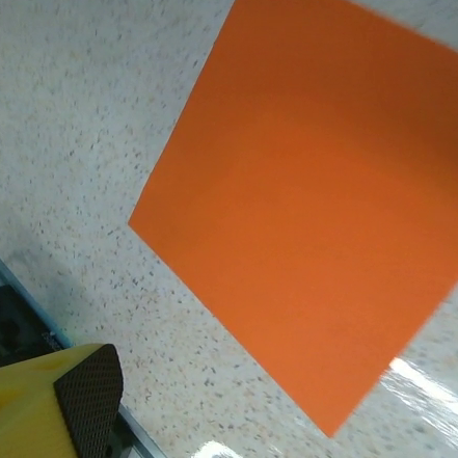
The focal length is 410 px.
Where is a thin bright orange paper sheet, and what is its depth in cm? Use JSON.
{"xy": [346, 159], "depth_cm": 20.5}
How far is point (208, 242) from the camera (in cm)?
25.1
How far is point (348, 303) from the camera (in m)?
0.205
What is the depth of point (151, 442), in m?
0.280
